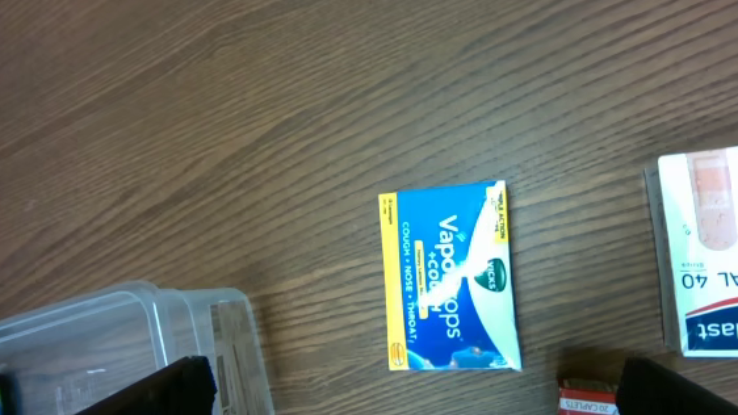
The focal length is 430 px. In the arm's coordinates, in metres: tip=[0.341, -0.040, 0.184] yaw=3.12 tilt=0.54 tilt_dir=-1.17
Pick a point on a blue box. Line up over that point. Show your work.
Blue box: pixel (447, 280)
Going straight down, the gripper lands at: (476, 299)
Error right in the image ≈ -0.018 m
Error up in the image ≈ 0.011 m
Image right, in the arm's axes = (cos(yaw), sin(yaw)) = (cos(3.12), sin(3.12)) = (-1.000, 0.022)
Image up, in the arm's axes = (-sin(yaw), cos(yaw)) = (-0.022, -1.000)
Move = error right × image right + error up × image up = -0.018 × (-1.000, 0.022) + 0.011 × (-0.022, -1.000) = (0.018, -0.011) m
New position = tip + move = (0.341, -0.040) + (0.018, -0.011) = (0.359, -0.051) m
Distance to move = √(0.018² + (-0.011)²) = 0.021 m
Lined up before the move (within 0.02 m)? 0.021 ≥ 0.02, so no
